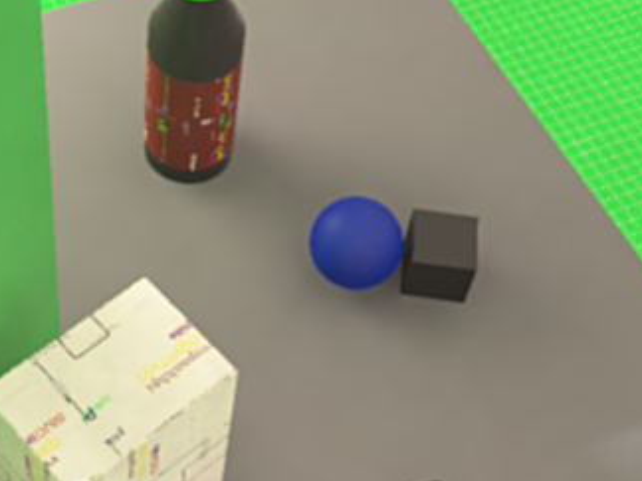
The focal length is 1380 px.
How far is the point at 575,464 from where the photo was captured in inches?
31.88

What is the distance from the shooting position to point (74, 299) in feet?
2.721

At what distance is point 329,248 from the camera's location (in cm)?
82.1

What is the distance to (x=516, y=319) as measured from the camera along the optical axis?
0.861 meters

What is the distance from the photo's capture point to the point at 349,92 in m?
0.951

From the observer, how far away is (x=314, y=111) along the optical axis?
937 millimetres

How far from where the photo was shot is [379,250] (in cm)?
81.9

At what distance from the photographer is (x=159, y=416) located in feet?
2.012

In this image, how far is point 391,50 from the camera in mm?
978
